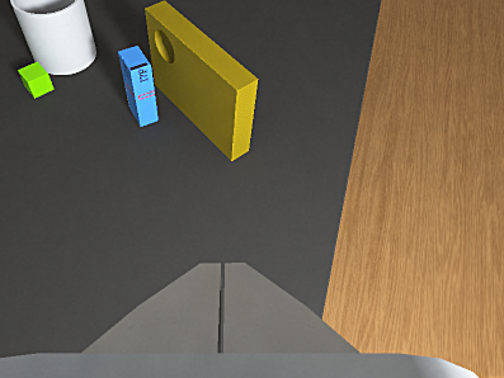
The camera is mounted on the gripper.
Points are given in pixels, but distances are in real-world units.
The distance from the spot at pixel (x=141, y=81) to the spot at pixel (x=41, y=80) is 15.1 cm.
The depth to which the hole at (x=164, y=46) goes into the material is 0.9 cm.
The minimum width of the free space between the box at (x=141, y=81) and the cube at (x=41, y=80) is 10.4 cm.
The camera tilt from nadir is 34 deg.
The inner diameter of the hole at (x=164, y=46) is 3.9 cm.
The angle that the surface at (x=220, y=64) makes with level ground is 1 deg.
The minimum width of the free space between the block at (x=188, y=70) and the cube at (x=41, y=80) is 12.8 cm.
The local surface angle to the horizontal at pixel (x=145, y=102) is 90 deg.
